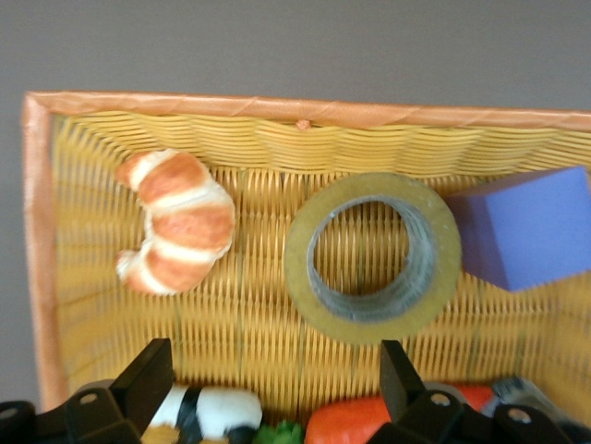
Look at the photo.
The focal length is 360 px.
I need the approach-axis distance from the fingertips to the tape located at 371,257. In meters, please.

0.116 meters

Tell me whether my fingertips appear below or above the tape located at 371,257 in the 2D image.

below

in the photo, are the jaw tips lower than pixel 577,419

no

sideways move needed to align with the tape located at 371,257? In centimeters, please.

right: 6.7 centimeters

